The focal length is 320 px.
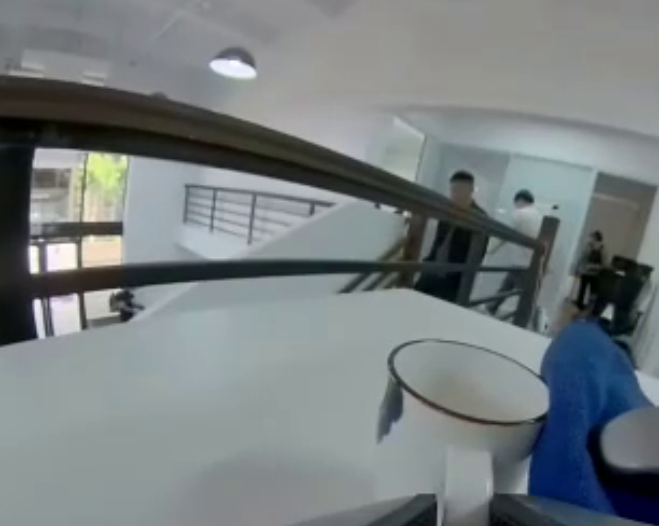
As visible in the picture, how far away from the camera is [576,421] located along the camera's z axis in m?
0.09

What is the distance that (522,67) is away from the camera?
2614mm

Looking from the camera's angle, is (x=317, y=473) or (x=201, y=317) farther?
(x=201, y=317)

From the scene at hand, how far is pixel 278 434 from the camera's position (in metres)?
0.22

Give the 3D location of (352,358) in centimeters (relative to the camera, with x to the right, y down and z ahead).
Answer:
(2.2, 10.5, 35.8)

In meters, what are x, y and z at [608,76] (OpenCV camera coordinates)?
(2.185, -1.819, 2.069)

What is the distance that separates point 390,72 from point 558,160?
100.87 inches

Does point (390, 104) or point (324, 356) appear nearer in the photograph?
point (324, 356)

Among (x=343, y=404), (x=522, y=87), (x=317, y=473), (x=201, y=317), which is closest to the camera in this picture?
(x=317, y=473)

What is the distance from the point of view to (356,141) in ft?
13.70

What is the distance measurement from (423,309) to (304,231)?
6.410 feet

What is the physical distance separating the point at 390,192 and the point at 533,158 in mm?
4426

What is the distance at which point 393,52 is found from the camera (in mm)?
3579

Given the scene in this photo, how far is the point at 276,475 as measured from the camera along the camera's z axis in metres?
0.18

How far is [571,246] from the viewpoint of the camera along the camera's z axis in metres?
3.71

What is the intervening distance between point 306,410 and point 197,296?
1.82 meters

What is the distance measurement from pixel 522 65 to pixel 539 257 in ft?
6.16

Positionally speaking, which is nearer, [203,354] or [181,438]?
[181,438]

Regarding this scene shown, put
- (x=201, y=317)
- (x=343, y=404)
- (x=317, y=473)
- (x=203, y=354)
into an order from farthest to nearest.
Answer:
(x=201, y=317), (x=203, y=354), (x=343, y=404), (x=317, y=473)

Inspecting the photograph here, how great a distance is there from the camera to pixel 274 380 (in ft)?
0.96

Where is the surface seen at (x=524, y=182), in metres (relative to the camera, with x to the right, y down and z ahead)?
(2.677, -1.300, 4.179)

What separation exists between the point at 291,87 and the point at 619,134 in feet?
13.44

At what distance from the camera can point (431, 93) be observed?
10.785 feet
